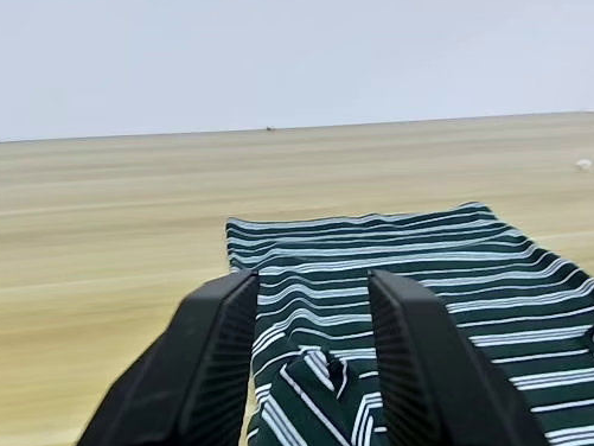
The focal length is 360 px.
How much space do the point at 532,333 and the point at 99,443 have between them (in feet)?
0.879

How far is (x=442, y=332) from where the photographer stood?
0.213 feet

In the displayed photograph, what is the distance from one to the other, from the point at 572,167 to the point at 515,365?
461mm

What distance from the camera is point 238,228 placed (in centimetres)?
38.0

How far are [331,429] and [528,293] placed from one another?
0.655ft

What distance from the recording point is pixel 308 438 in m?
0.162

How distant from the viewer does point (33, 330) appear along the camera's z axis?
0.817 feet

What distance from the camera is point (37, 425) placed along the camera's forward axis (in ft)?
0.604

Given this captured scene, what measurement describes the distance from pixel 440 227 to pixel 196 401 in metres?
0.363

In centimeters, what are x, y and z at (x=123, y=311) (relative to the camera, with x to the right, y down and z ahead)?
(-13.0, 6.7, 26.8)

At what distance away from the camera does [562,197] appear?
448mm

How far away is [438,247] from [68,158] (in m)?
0.580

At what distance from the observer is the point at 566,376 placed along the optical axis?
0.671ft

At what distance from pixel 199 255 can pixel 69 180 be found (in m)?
0.309

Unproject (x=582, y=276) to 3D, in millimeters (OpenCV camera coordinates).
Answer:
(224, 42, 278)

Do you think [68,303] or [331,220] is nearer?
[68,303]

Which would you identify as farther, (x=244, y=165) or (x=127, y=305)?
(x=244, y=165)

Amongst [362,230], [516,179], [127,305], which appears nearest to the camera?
[127,305]

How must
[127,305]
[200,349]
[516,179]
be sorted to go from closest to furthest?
[200,349], [127,305], [516,179]

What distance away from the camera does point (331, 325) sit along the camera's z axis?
0.810ft

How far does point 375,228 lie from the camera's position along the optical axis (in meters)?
0.377

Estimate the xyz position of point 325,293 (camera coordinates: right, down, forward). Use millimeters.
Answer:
(22, 56, 279)
